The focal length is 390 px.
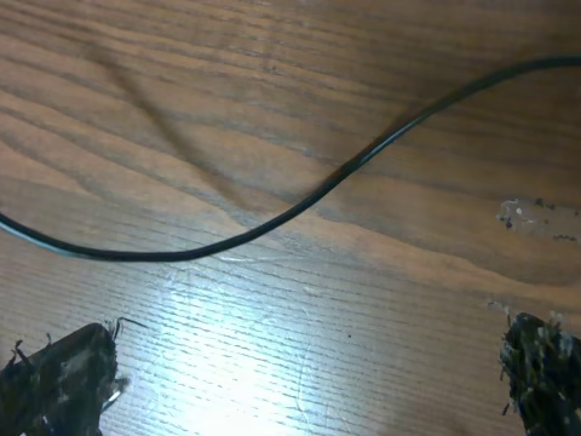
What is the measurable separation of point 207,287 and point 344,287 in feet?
0.238

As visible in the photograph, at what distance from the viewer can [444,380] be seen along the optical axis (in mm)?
198

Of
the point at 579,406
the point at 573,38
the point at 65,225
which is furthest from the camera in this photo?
the point at 65,225

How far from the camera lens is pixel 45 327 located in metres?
0.226

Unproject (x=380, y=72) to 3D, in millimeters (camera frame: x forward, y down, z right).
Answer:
(190, -71, 44)

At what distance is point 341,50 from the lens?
192 millimetres

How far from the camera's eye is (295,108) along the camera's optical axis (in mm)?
197

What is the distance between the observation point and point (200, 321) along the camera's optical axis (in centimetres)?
21.3

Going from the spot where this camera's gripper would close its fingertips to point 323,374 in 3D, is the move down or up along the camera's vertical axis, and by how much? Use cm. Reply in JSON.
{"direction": "down", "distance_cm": 4.8}

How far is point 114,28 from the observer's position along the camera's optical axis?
0.678 feet

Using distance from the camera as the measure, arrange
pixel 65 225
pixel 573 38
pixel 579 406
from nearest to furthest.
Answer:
1. pixel 579 406
2. pixel 573 38
3. pixel 65 225

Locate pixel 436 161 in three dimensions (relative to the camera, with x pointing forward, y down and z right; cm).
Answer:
(19.0, -2.7, 7.1)

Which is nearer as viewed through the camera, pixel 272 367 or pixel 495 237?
pixel 495 237

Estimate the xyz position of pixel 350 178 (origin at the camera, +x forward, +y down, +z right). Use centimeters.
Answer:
(19.6, -2.0, 3.0)

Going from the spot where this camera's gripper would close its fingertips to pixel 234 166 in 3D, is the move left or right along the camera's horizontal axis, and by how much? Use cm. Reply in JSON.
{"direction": "left", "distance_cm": 3.1}

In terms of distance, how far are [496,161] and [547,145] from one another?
2.4 cm

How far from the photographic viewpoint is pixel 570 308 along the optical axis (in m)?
0.187

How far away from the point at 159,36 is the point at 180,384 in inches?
7.34

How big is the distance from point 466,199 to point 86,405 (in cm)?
17.4

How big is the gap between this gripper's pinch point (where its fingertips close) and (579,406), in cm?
5.6

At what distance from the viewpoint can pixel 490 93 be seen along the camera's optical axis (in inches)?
7.25

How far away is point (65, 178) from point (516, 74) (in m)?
0.237

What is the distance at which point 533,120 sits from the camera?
0.599ft

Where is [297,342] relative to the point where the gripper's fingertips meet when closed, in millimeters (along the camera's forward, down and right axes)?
(112, 31, 2)

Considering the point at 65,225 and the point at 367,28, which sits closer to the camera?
the point at 367,28

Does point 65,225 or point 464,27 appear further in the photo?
point 65,225

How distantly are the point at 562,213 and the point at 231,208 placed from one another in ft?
0.531
